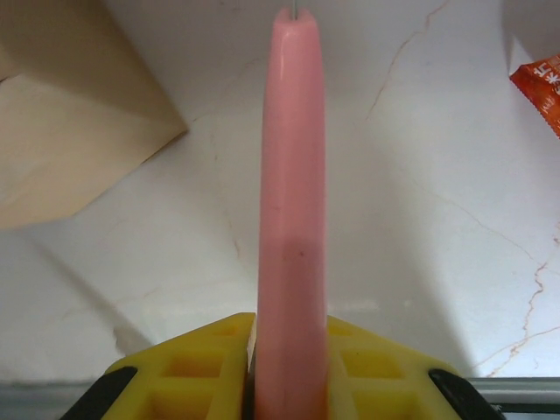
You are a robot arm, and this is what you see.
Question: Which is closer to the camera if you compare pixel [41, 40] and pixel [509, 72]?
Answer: pixel [41, 40]

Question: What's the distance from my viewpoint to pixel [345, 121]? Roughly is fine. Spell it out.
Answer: two hundred sixty-six millimetres

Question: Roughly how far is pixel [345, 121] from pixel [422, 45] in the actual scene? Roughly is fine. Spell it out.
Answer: seventy-nine millimetres

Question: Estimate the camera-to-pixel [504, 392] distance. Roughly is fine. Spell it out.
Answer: two hundred seventy-seven millimetres

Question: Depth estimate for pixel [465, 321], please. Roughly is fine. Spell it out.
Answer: two hundred seventy-four millimetres

